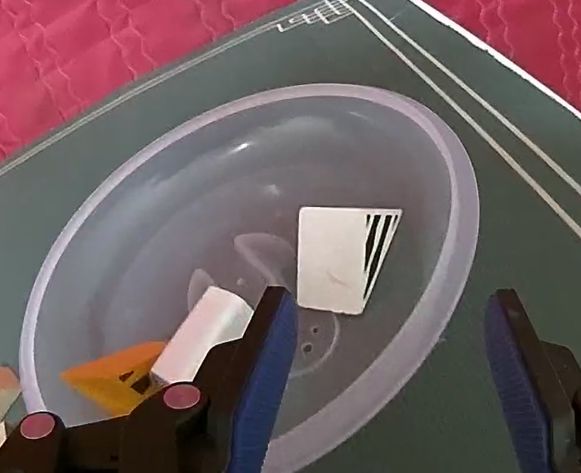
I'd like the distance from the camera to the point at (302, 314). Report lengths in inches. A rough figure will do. 8 inches.
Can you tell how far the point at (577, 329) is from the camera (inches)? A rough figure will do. 6 inches.
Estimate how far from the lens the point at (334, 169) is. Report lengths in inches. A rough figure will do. 10 inches.
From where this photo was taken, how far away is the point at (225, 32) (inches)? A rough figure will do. 20 inches.
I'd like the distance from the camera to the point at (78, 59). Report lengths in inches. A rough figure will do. 20 inches.
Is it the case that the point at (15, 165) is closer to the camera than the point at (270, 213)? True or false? False.
